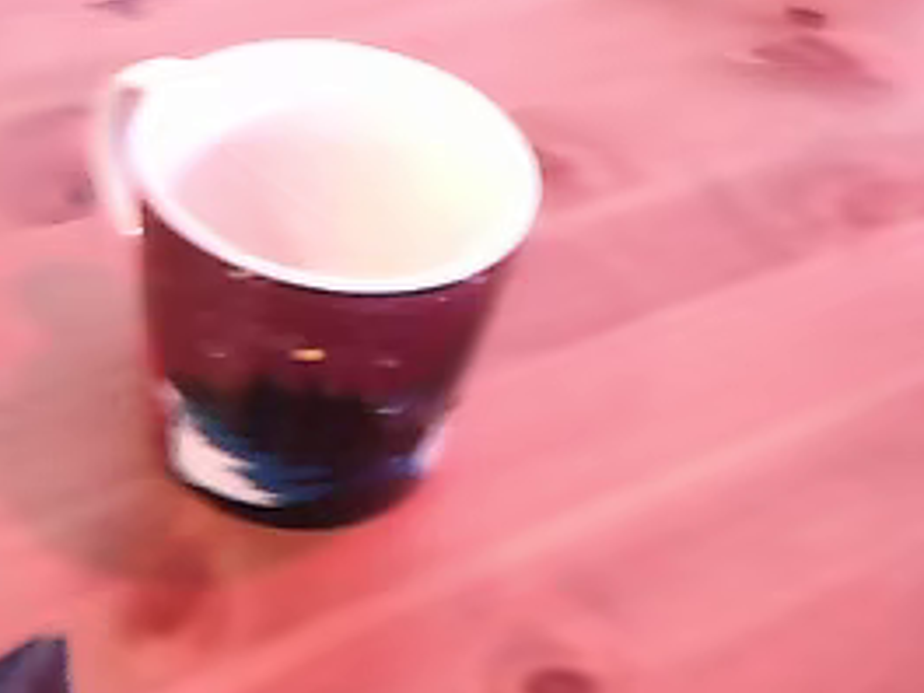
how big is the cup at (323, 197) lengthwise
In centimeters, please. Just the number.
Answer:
10.6
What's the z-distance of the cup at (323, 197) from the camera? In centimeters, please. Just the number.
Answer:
36.2
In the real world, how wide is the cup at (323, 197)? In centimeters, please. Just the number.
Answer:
7.1
